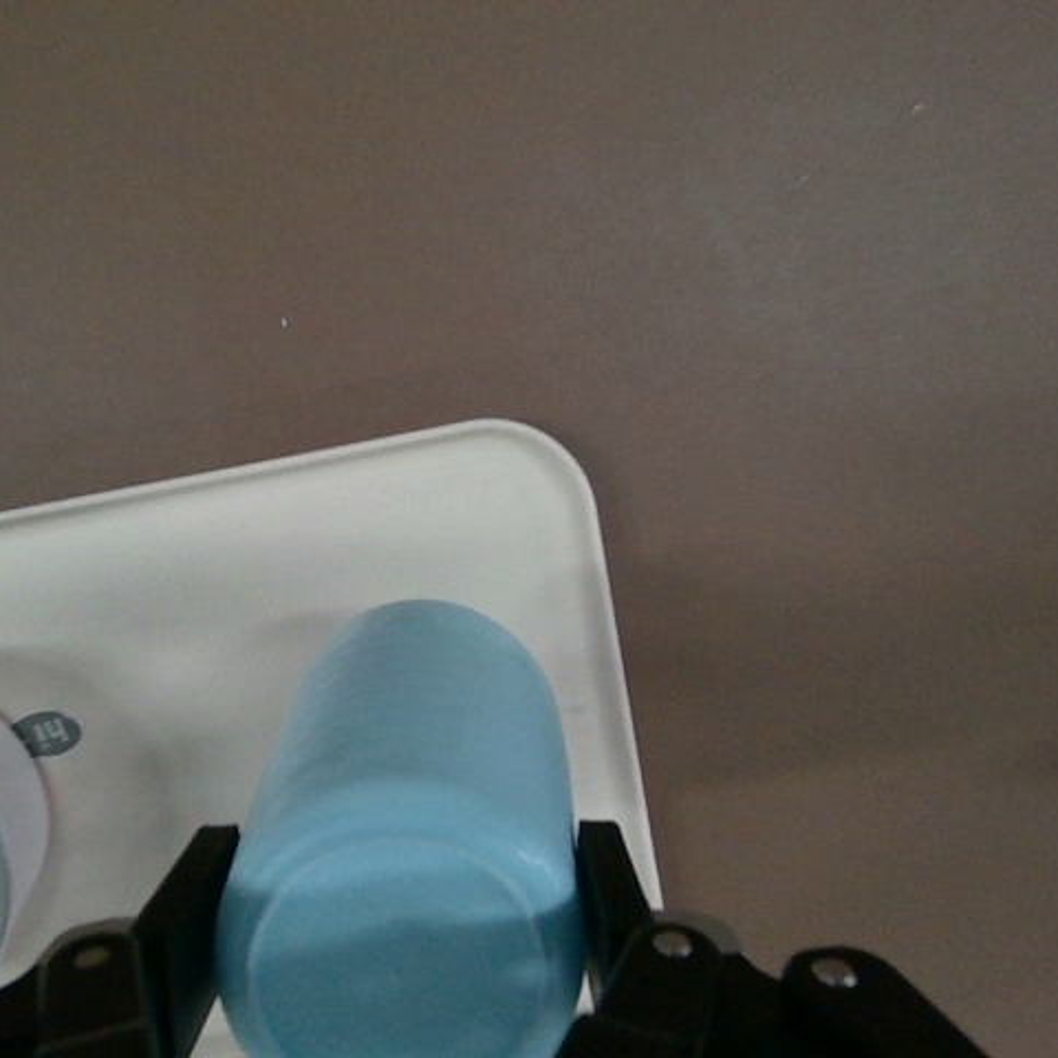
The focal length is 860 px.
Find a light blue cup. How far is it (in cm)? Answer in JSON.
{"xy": [400, 920], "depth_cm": 12.0}
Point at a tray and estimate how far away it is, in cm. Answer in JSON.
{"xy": [159, 616], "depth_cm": 28.6}
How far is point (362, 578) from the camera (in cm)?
28.3
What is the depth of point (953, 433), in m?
0.277
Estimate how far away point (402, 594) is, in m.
0.284
